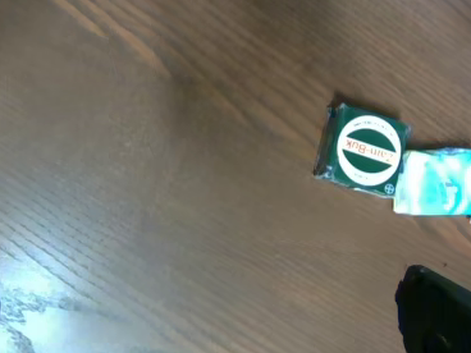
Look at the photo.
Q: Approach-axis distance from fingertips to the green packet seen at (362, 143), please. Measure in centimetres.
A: 22.6 centimetres
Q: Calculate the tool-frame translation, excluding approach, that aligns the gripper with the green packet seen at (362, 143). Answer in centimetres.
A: right by 13.4 centimetres; down by 7.3 centimetres
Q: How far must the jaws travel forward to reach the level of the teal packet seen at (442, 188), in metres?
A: 0.212 metres
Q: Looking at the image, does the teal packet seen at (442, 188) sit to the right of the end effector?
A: yep
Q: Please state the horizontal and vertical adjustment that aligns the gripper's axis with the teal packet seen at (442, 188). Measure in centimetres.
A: right by 20.0 centimetres; down by 10.6 centimetres
